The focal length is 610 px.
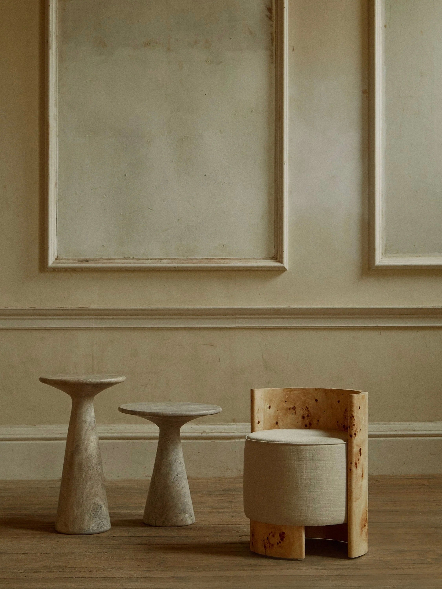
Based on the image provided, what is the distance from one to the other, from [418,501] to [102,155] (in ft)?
7.74

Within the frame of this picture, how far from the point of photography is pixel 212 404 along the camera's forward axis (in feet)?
10.0

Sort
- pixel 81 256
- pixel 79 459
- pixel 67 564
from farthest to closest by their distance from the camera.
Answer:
pixel 81 256
pixel 79 459
pixel 67 564

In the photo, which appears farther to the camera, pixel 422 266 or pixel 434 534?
pixel 422 266

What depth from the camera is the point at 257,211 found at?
11.0 ft

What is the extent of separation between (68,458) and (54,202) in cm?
149

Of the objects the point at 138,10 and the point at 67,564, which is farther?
the point at 138,10

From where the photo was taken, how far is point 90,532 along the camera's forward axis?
7.59ft

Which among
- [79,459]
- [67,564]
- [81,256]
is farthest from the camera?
[81,256]

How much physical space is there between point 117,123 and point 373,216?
1491 millimetres

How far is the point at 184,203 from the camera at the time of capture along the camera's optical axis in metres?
3.33

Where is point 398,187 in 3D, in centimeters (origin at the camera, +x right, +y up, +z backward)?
(98, 59, -337)

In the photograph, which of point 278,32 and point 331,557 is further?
point 278,32

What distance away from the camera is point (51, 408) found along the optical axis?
327 centimetres

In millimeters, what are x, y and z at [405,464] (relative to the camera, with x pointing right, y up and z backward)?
(997, -920, -3279)

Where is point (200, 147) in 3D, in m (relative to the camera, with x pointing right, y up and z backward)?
(-0.11, 0.81, -3.34)

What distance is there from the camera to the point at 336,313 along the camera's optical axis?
334cm

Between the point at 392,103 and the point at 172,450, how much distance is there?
2245 millimetres

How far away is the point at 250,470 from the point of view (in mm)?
2090

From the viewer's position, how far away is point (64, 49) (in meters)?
3.31

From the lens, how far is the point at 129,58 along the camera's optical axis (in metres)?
3.32

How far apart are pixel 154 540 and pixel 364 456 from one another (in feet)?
2.71

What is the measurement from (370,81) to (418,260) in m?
1.02
